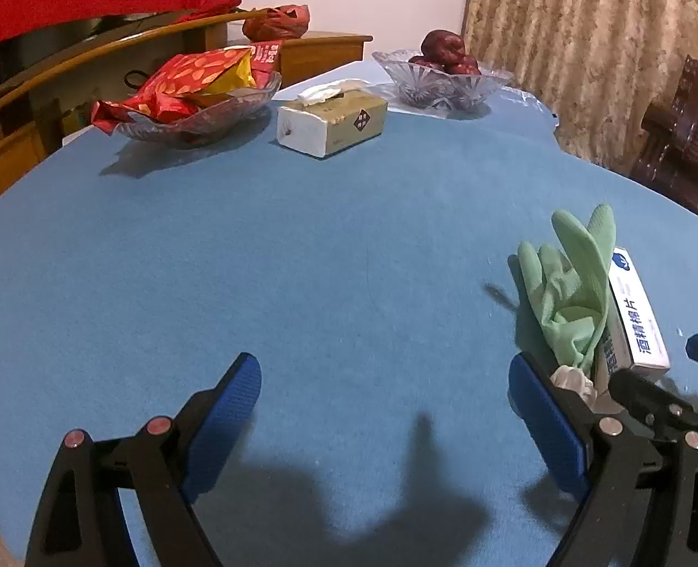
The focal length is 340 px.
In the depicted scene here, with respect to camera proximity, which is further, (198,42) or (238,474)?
(198,42)

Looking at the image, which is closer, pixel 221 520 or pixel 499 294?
pixel 221 520

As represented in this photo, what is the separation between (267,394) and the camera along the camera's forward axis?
0.179m

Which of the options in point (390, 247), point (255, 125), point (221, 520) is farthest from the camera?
point (255, 125)

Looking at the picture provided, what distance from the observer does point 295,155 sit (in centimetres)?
38.5

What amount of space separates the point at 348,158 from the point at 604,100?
2.058m

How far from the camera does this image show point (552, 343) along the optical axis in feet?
0.545

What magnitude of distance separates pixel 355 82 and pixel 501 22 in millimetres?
2184

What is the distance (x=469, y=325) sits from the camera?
211mm

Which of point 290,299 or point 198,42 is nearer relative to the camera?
point 290,299

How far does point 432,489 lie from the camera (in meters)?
0.140

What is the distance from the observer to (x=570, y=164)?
0.389 meters

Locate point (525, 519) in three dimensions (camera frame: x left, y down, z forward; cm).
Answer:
(-8.3, 12.0, 12.1)

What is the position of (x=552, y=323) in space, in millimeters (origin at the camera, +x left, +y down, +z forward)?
(-118, 25, 171)

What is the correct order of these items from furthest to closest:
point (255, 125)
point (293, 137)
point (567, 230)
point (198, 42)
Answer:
point (198, 42) → point (255, 125) → point (293, 137) → point (567, 230)

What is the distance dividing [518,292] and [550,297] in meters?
0.047

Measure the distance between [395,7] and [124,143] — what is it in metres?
1.834

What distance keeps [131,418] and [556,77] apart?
7.927ft

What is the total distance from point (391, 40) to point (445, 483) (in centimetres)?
216.2

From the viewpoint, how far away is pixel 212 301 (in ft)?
0.739

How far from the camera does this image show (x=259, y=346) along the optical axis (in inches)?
7.92

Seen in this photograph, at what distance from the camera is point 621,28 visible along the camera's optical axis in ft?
3.378

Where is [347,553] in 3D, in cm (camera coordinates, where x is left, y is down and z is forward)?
(0.5, 12.3, 11.8)
